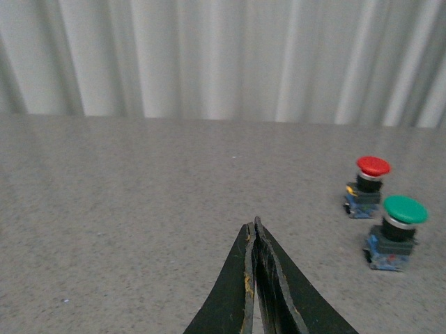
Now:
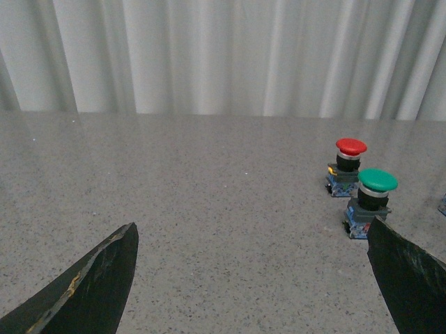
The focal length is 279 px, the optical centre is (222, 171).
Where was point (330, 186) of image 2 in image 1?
[348, 206]
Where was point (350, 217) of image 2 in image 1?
[373, 246]
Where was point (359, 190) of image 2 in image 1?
[384, 219]
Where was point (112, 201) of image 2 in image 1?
[118, 219]
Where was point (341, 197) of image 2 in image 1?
[361, 218]
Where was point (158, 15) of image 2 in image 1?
[168, 16]
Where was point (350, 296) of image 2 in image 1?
out of view
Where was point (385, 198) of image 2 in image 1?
[412, 230]
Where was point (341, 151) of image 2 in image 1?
[362, 171]
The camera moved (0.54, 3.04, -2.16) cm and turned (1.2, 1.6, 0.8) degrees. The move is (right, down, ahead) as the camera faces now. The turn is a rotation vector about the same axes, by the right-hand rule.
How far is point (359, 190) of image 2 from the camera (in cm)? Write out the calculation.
Same point in image 1: (384, 219)
Lens distortion: small
Corrected for the turn = (384, 219) rotated by (-1.2, -1.6, -0.8) degrees = (375, 222)
Parallax in y = 222 - 190 = 32 px
Pixels from centre = 222 - 171 = 51 px
Depth = (focal length × move down - pixels from centre × move ahead) / parallax = (279 × 3.04 - 51 × (-2.16)) / 32 = (848.16 - (-110.16)) / 32 = 958.32 / 32 = 29.9 cm
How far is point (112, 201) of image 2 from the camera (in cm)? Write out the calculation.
Same point in image 1: (118, 219)
Lens distortion: small
Corrected for the turn = (118, 219) rotated by (-1.2, -1.6, -0.8) degrees = (109, 227)
Parallax in y = 227 - 201 = 26 px
Pixels from centre = 227 - 171 = 56 px
Depth = (focal length × move down - pixels from centre × move ahead) / parallax = (279 × 3.04 - 56 × (-2.16)) / 26 = (848.16 - (-120.96)) / 26 = 969.12 / 26 = 37.3 cm
